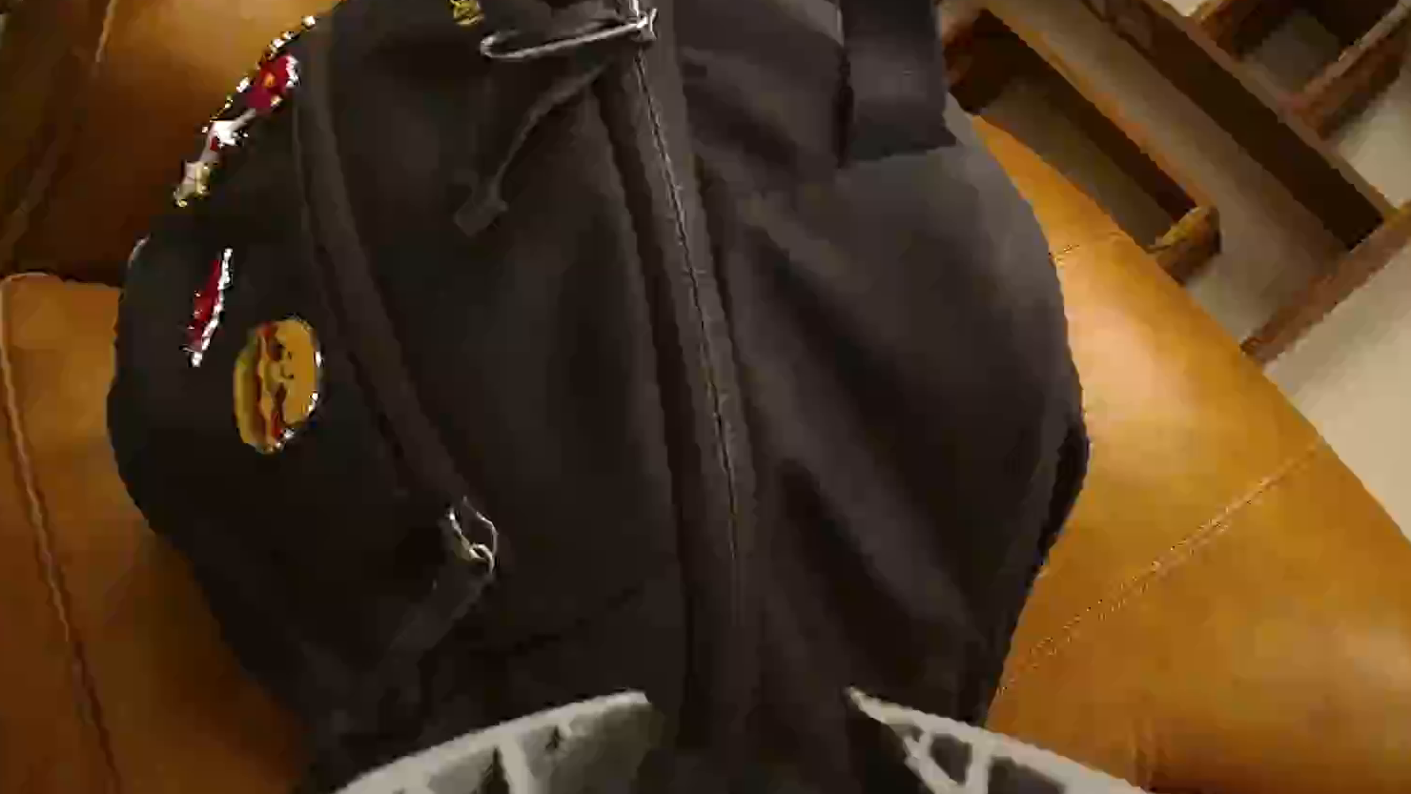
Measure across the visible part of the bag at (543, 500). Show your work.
Physical size ≈ 19.5 cm
Endpoints: (217, 618), (1062, 315)
Size in the image = √((1062 - 217)² + (618 - 315)²) = 898 px
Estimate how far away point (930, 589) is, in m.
0.205
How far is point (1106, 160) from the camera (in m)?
1.806
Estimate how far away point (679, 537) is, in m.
0.173
